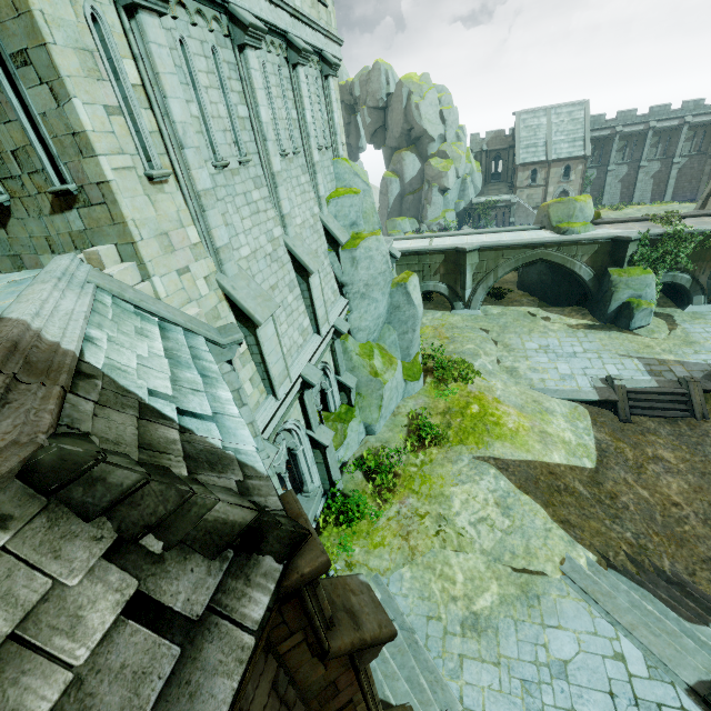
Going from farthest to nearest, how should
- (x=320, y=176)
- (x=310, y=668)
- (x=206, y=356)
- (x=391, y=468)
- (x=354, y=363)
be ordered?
(x=354, y=363) → (x=391, y=468) → (x=320, y=176) → (x=206, y=356) → (x=310, y=668)

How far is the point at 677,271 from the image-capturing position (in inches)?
851

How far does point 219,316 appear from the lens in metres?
7.73

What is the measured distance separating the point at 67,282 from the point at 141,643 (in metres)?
4.41

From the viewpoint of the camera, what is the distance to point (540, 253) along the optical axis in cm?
2309

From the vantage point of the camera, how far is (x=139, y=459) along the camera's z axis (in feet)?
8.35

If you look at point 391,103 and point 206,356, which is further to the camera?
point 391,103

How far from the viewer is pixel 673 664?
8672 mm

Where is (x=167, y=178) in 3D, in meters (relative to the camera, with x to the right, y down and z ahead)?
(-3.40, -3.20, 6.43)

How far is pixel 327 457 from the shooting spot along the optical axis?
40.0 feet

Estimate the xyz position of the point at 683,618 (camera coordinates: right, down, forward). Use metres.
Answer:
(9.03, 7.22, 9.77)

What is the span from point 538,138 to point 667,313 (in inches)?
1418

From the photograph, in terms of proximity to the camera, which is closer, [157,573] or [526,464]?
[157,573]

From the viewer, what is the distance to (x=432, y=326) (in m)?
25.2

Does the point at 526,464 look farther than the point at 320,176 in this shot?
Yes

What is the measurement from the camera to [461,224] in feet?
172

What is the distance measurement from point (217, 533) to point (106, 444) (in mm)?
971

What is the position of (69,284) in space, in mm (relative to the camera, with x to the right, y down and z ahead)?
(-3725, -919, 4629)

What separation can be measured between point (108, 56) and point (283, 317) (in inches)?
243

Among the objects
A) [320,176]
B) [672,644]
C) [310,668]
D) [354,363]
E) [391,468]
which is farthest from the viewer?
[354,363]

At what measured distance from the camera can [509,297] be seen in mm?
27484

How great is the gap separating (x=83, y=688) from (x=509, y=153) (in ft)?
205

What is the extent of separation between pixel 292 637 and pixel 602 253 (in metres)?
26.6
